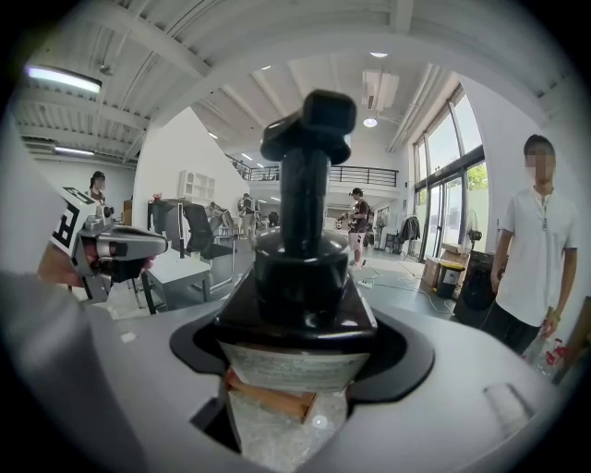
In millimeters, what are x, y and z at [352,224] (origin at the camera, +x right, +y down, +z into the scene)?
(1108, -171, 2710)

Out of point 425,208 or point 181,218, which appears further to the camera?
point 425,208

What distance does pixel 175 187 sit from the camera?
8.984ft

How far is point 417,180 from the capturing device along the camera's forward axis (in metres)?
4.028

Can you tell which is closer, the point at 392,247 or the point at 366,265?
the point at 366,265

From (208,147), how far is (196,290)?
13.655ft

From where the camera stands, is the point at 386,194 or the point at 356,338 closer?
the point at 356,338

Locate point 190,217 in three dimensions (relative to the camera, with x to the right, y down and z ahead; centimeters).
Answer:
(-127.6, -18.9, 142.0)

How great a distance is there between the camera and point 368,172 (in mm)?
5673

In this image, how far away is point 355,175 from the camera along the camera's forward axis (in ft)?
19.486

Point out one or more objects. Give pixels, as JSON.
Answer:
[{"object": "black pump bottle", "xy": [303, 277]}]

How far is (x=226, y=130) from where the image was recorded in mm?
6730

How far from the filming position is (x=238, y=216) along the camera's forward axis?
5045 mm

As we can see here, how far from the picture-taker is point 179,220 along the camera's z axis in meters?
1.861

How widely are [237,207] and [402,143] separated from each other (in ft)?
24.166

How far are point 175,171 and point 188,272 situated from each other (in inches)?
132.40

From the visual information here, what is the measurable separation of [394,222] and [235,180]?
6847 mm

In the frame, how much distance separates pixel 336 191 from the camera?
6084 millimetres
